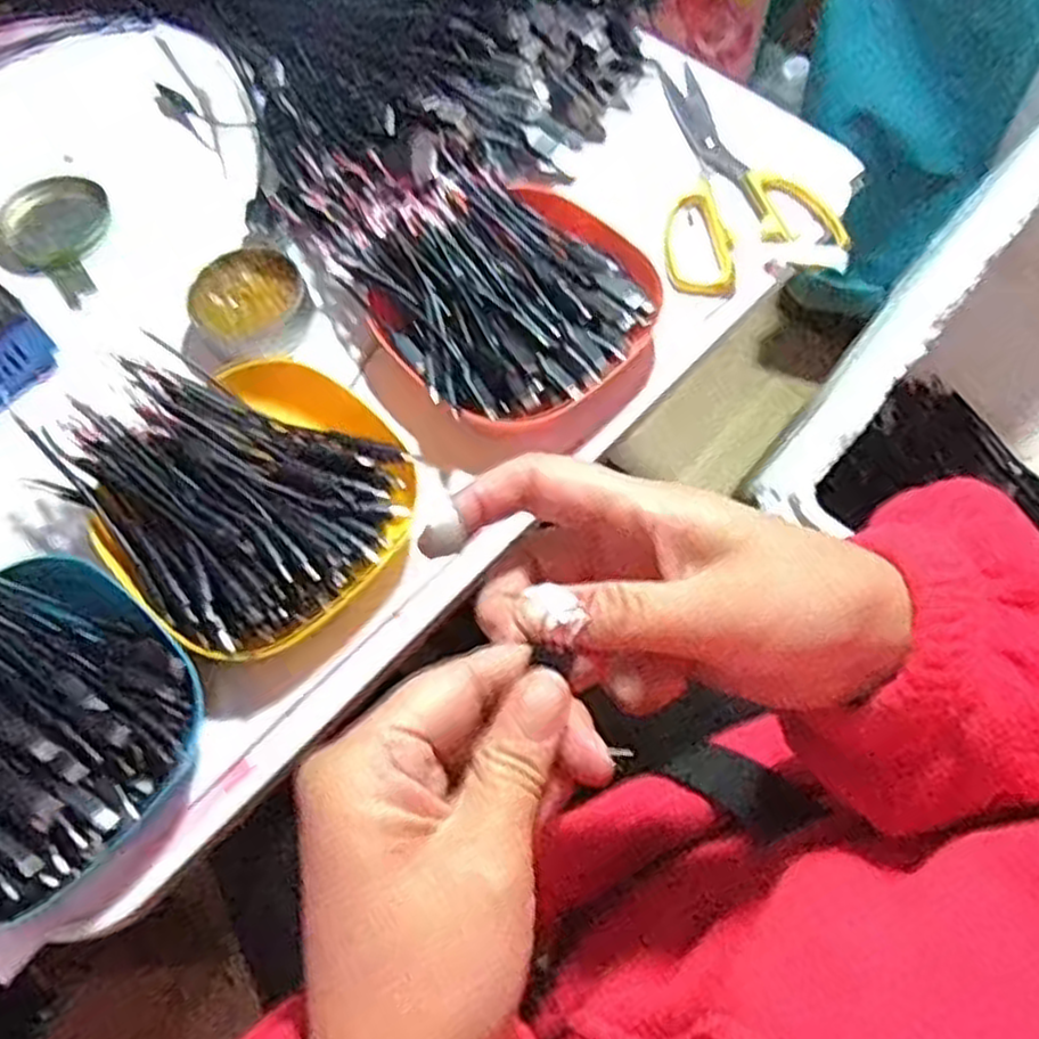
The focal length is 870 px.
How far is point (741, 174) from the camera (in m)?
0.51
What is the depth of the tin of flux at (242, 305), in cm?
48.5
